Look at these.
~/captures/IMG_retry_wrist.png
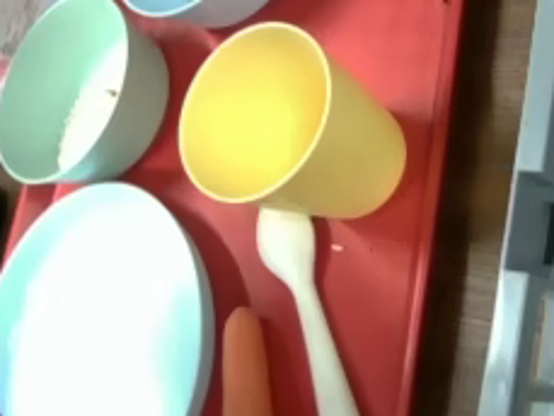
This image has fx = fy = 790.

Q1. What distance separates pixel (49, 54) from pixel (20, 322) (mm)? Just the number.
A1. 164

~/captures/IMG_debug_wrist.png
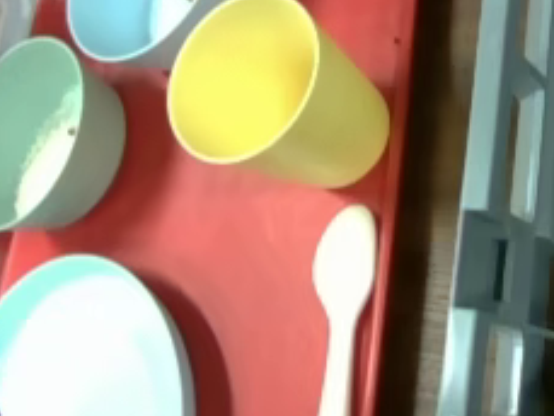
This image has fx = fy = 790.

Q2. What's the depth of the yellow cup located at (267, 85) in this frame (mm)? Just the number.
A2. 362

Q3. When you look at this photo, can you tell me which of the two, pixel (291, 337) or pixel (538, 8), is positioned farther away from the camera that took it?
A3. pixel (291, 337)

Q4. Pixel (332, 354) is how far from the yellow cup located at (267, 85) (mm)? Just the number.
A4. 125

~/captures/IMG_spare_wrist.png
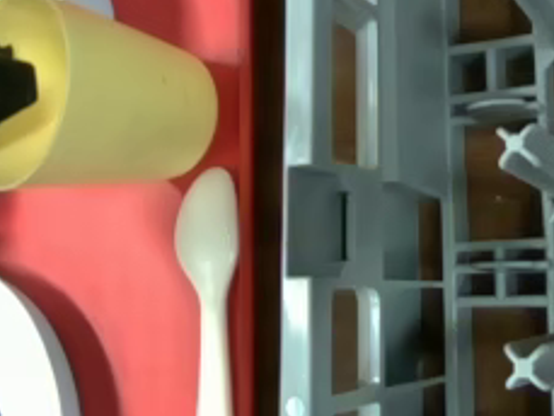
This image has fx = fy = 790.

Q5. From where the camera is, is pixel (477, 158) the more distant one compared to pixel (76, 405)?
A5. No.

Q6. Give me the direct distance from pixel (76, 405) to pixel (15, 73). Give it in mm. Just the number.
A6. 162

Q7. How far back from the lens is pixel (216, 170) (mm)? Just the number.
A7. 341

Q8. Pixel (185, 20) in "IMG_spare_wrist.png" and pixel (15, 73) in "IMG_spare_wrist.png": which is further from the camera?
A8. pixel (185, 20) in "IMG_spare_wrist.png"

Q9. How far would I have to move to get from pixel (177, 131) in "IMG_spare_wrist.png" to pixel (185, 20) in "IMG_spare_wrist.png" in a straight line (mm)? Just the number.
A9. 75

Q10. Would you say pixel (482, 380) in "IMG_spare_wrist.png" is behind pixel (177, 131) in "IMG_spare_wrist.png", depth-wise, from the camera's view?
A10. No.

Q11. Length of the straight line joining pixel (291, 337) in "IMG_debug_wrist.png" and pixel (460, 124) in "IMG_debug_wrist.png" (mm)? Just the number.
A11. 127

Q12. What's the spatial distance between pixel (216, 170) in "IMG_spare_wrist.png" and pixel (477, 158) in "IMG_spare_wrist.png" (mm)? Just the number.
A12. 116

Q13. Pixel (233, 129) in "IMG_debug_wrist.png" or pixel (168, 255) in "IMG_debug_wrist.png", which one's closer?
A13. pixel (233, 129) in "IMG_debug_wrist.png"

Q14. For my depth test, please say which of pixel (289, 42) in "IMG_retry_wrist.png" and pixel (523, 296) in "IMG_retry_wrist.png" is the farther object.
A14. pixel (289, 42) in "IMG_retry_wrist.png"

